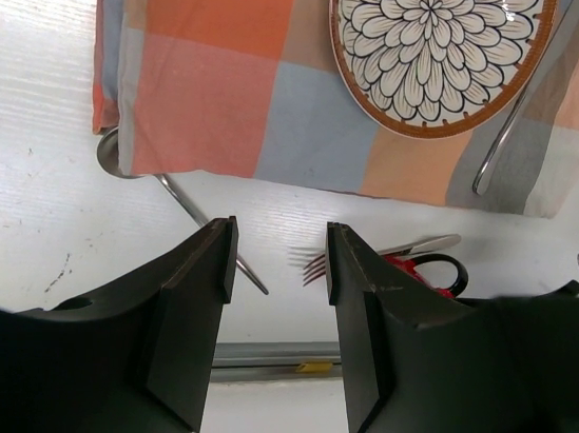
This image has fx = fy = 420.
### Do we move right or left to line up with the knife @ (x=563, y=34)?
Right

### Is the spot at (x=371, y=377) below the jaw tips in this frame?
Yes

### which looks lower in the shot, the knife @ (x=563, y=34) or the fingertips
The fingertips

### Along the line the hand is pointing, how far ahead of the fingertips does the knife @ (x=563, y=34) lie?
28.2 cm

